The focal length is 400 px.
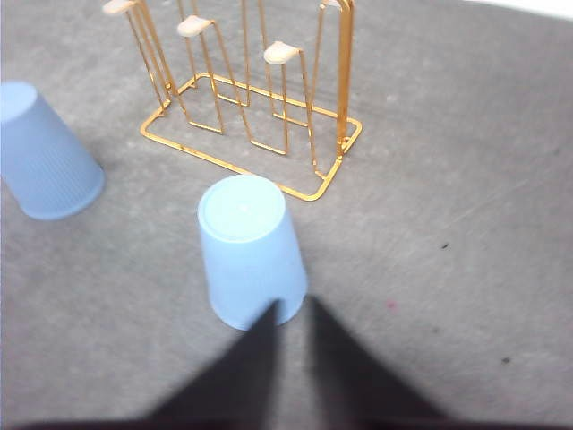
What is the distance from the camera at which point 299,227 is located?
378 millimetres

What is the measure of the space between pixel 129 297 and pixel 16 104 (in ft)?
0.594

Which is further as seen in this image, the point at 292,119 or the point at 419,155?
the point at 292,119

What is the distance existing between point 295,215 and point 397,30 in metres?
0.355

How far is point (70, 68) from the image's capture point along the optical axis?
0.547 m

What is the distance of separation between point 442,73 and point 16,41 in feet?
1.986

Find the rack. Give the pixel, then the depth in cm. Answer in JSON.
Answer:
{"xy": [260, 99], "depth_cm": 49.3}

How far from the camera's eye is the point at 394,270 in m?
0.348

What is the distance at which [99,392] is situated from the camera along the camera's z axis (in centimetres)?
29.6

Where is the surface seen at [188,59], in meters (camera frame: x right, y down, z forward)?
(-0.143, -0.208, 0.550)

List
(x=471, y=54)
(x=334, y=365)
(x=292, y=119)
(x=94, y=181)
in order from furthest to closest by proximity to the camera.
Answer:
1. (x=471, y=54)
2. (x=292, y=119)
3. (x=94, y=181)
4. (x=334, y=365)

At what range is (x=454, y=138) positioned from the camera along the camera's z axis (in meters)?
0.442

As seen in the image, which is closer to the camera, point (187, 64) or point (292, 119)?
point (292, 119)

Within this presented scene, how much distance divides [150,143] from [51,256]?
0.513 ft

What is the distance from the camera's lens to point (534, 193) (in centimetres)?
39.3

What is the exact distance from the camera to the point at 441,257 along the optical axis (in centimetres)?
35.5

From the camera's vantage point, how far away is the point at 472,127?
45.1cm

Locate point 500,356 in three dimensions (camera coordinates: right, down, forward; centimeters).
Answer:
(15.3, 10.6, 30.3)
